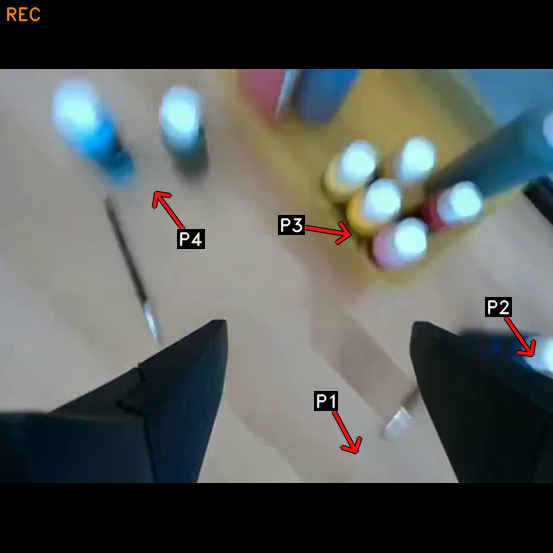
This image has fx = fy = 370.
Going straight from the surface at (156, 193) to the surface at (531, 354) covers 13.8 inches.
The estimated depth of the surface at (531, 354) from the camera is 11.7 inches.
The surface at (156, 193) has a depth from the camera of 13.8 inches.
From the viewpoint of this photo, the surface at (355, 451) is 13.9 inches away.
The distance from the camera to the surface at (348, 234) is 13.5 inches.
